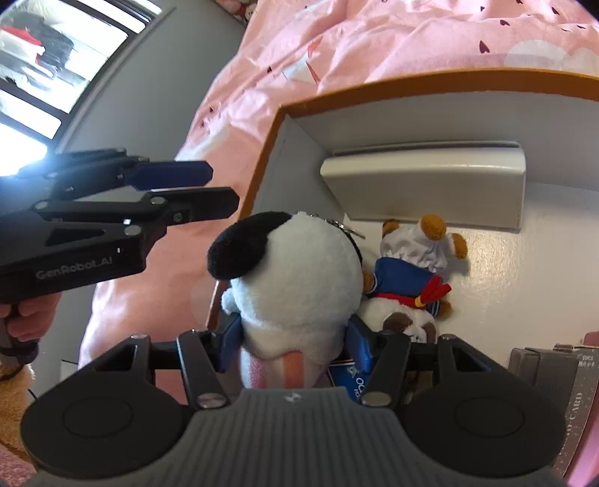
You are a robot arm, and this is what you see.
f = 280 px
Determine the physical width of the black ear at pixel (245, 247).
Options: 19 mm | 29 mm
19 mm
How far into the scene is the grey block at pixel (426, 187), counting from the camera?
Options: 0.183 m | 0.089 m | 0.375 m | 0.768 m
0.183 m
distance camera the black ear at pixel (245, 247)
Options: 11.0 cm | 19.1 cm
11.0 cm
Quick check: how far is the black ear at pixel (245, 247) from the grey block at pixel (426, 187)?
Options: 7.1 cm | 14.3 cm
14.3 cm
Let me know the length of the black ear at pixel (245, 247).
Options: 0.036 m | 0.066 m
0.036 m
